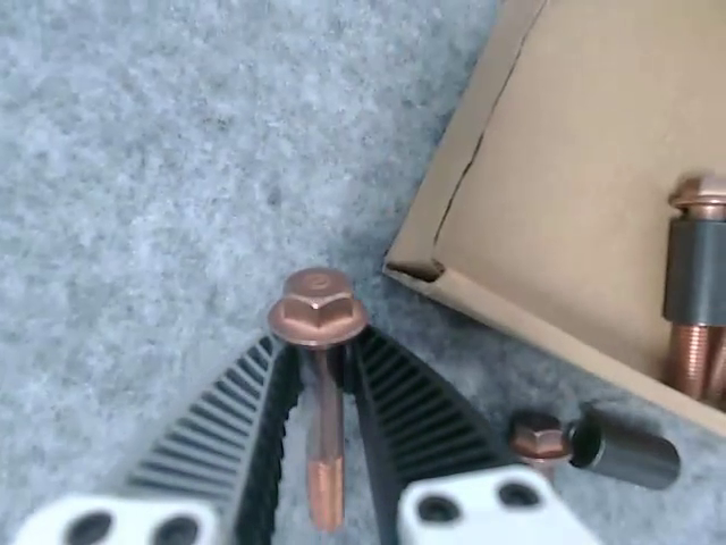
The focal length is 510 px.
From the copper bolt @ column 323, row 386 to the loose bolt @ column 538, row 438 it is 7.5 centimeters.
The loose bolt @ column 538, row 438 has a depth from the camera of 15.3 centimeters.
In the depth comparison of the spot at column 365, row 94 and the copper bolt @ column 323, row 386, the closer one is the copper bolt @ column 323, row 386.
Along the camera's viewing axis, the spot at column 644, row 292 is 17.4 centimeters out.
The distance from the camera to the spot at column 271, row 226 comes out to 14.8 centimeters.
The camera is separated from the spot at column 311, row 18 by 15.2 centimeters.
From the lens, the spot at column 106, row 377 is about 13.9 centimeters away.
